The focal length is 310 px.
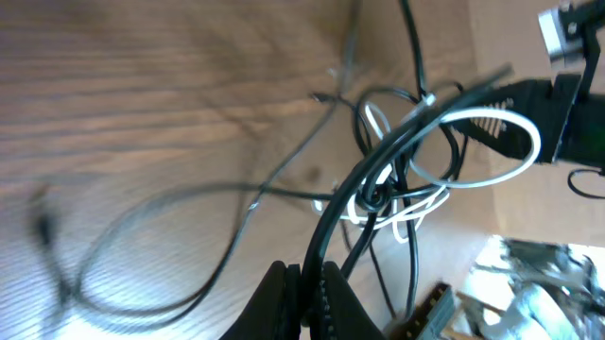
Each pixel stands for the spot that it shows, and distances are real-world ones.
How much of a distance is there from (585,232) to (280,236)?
77.6 centimetres

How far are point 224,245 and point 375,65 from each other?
13.46 inches

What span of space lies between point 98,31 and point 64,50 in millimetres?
28

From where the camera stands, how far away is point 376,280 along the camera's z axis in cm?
46.2

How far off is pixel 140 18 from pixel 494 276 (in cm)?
280.7

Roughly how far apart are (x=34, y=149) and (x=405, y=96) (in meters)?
0.48

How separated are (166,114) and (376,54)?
1.091ft

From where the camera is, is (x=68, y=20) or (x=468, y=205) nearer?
(x=68, y=20)

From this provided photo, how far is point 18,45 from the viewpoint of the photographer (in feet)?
0.66

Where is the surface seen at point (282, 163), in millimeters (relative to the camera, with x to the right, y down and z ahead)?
(-25, -7, 345)

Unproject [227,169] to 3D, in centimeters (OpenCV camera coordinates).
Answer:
(-7.5, -0.1, 30.0)

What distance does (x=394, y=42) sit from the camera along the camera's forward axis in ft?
1.65

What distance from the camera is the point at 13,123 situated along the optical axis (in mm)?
198

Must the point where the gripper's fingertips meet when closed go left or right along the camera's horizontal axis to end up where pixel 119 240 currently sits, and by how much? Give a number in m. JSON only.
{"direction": "left", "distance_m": 0.143}

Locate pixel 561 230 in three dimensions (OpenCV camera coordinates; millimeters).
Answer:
(627, 148, 740)

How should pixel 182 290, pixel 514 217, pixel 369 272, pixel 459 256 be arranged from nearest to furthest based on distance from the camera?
pixel 182 290
pixel 369 272
pixel 459 256
pixel 514 217

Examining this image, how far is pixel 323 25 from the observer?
391 mm

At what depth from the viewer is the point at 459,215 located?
2.203ft

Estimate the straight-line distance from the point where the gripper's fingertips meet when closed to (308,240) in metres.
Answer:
0.28

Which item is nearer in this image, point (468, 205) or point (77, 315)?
point (77, 315)

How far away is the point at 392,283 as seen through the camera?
49.2 cm

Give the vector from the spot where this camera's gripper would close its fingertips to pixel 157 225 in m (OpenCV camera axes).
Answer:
(-0.123, 0.012, 0.162)

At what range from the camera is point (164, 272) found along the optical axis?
260 millimetres

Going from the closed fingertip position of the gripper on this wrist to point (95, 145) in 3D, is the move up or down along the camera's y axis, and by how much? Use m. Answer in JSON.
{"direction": "up", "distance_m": 0.052}

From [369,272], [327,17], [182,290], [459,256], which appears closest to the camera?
[182,290]

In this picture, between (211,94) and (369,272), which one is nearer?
(211,94)

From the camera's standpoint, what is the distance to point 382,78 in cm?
47.8
